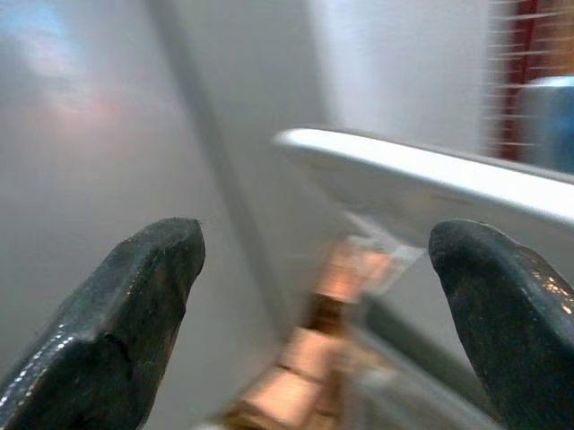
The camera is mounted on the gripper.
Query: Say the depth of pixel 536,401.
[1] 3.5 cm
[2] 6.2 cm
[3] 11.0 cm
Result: [2]
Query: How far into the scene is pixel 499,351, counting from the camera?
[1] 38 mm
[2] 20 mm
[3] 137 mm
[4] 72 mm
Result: [4]
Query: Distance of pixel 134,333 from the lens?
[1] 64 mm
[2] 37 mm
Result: [1]
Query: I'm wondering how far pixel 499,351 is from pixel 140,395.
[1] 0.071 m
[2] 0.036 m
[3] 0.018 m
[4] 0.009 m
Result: [1]
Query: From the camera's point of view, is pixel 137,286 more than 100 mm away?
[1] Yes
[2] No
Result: [2]
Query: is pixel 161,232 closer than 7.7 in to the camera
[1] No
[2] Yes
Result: [2]
